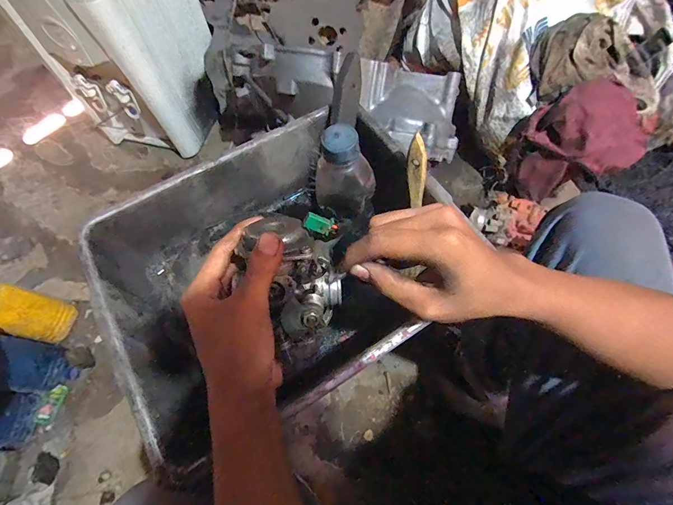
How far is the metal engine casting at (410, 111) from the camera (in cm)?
66.0
